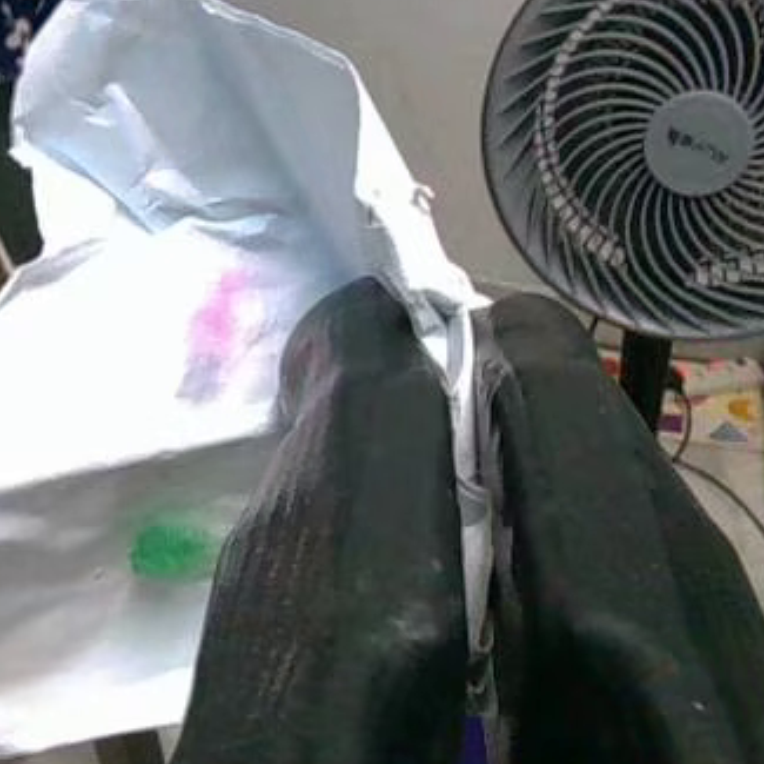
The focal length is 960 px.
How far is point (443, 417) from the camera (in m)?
0.07
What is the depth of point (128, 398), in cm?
11.2
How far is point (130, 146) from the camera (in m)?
0.13
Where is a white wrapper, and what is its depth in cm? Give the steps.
Pixel: (172, 468)
Endpoints: (133, 730), (289, 30)
Apparent size = √((289 − 133)² + (730 − 30)²) = 717 px
Real size ≈ 8.0 cm
Distance from the camera = focal length × real size / apparent size = 960 × 8.0 / 717 = 10.7 cm
